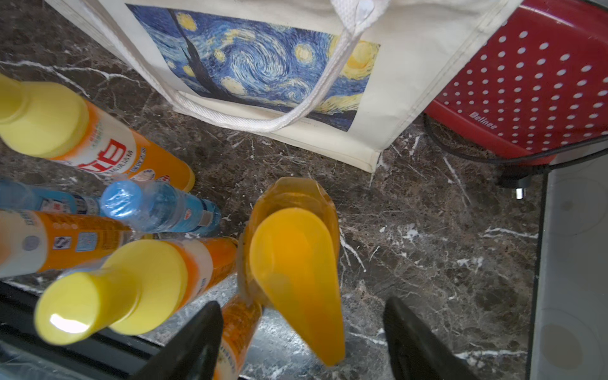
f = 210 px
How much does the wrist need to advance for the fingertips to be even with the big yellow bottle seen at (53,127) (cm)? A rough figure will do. approximately 9 cm
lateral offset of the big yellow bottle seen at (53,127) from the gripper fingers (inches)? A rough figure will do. left: 7 in
